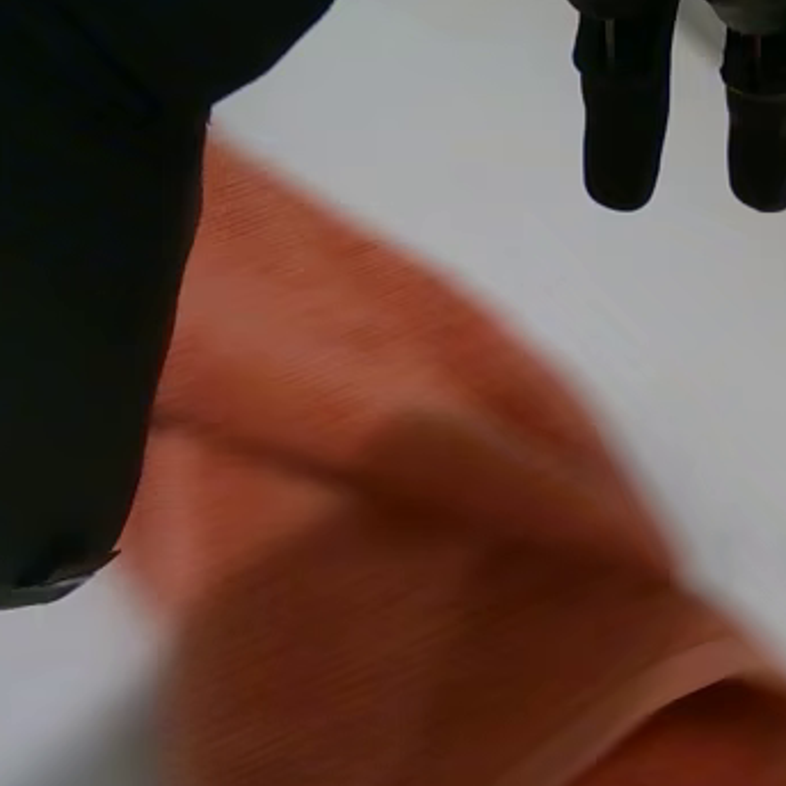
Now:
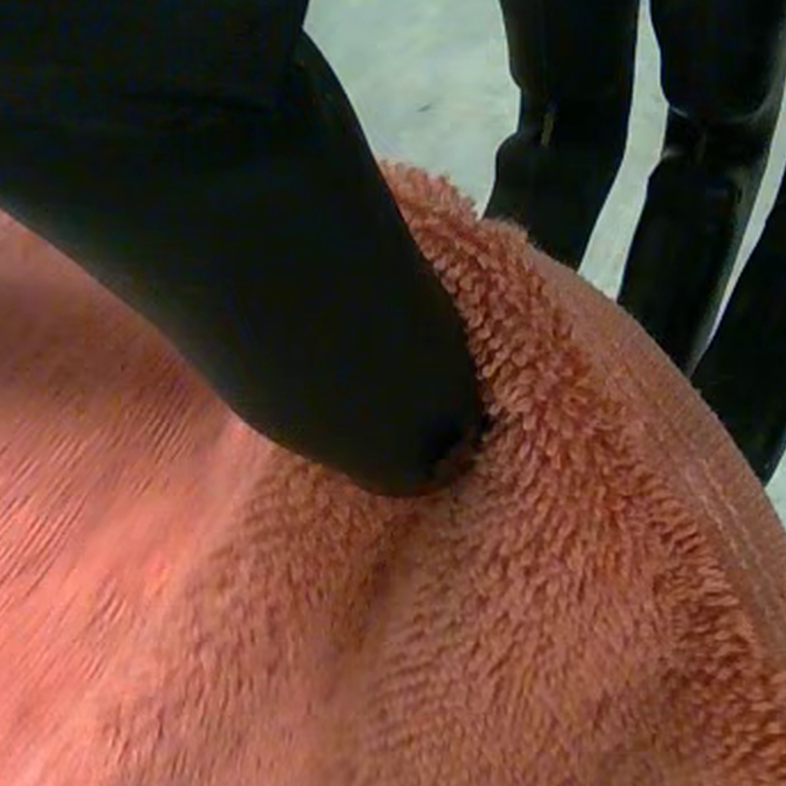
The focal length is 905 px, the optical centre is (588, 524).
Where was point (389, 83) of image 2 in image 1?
out of view
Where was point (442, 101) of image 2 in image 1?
out of view
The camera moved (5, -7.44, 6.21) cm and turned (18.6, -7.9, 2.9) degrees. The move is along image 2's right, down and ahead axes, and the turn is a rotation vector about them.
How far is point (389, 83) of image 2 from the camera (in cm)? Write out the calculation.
In image 1: out of view, so can't triangulate
Depth: about 73.2 cm
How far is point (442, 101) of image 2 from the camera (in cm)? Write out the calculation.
In image 1: out of view, so can't triangulate
Depth: about 70.7 cm
